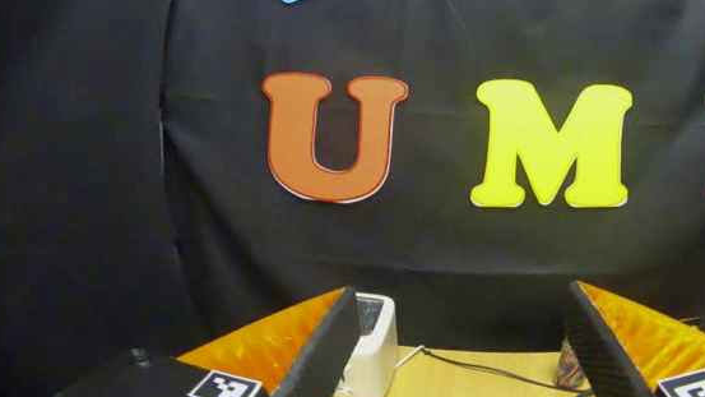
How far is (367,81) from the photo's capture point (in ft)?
2.57

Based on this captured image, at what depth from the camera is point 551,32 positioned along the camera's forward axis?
0.69 metres

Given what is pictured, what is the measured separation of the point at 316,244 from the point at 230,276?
250mm

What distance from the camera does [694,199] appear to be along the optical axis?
2.103ft

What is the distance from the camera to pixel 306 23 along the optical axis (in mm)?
802

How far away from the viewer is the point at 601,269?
735 millimetres

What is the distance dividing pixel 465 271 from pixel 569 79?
1.640 ft

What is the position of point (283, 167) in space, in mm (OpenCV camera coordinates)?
(-145, -67, 848)

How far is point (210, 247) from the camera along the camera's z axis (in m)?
0.92

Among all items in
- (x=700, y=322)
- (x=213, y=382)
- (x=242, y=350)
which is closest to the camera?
(x=213, y=382)

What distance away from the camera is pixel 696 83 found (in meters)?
0.61

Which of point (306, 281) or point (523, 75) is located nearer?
point (523, 75)

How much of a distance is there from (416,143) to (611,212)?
43.3cm

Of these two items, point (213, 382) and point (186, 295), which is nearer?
point (213, 382)

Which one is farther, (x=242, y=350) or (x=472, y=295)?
(x=472, y=295)

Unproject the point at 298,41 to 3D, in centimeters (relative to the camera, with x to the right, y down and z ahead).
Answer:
(-13.0, -36.7, 81.2)

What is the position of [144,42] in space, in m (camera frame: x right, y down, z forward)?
(-0.485, -0.339, 0.761)

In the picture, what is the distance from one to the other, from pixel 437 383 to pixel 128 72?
2.964 feet

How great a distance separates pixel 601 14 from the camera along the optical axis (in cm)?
64.9

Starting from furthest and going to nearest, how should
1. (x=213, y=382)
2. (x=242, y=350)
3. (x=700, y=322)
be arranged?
1. (x=700, y=322)
2. (x=242, y=350)
3. (x=213, y=382)

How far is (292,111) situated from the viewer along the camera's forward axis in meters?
0.82

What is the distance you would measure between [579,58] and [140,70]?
0.94 meters

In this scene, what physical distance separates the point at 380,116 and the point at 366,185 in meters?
0.16
